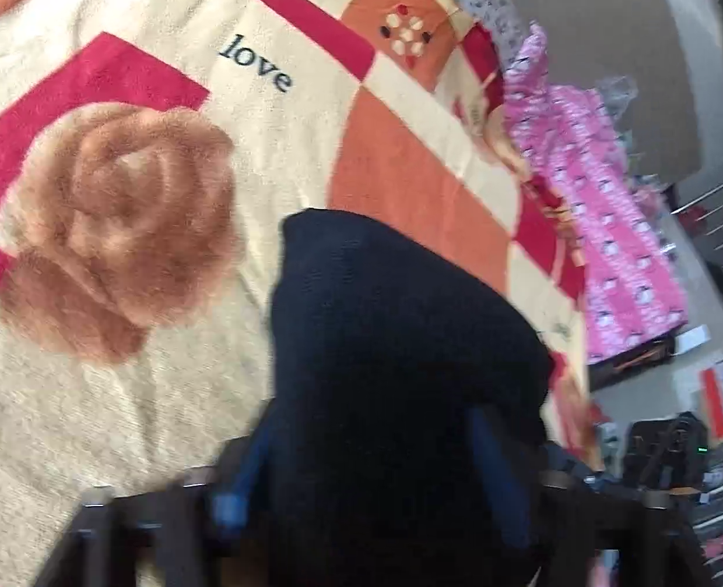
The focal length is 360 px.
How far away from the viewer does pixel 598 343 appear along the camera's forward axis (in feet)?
2.816

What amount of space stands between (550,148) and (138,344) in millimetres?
1361

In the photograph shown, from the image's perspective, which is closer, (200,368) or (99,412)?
(99,412)

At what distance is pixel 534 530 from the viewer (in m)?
0.056

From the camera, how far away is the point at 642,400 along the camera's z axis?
1409mm

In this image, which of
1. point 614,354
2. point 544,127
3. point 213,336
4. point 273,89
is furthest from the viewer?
point 544,127

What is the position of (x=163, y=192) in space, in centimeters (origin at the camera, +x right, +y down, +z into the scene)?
(-8.1, -4.3, 12.8)

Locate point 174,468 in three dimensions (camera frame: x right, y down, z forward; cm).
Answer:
(-5.7, 5.1, 8.8)

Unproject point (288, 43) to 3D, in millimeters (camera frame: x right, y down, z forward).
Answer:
(-54, -181, 209)

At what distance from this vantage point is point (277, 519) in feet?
0.265

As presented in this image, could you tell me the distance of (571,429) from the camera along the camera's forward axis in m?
0.363

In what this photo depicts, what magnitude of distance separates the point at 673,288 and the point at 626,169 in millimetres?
636

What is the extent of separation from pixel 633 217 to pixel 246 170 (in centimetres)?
114.8

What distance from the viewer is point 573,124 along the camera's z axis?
42.62 inches

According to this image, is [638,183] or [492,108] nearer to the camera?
[492,108]

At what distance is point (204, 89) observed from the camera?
166mm

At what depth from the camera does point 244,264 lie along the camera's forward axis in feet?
0.475

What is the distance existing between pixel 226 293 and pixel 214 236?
1.04 inches

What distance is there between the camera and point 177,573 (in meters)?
0.043

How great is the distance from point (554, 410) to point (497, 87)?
2.821 ft

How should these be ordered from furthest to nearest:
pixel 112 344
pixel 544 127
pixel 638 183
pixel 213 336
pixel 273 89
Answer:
pixel 638 183, pixel 544 127, pixel 273 89, pixel 213 336, pixel 112 344

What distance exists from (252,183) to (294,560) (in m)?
0.162

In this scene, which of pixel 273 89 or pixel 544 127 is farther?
pixel 544 127
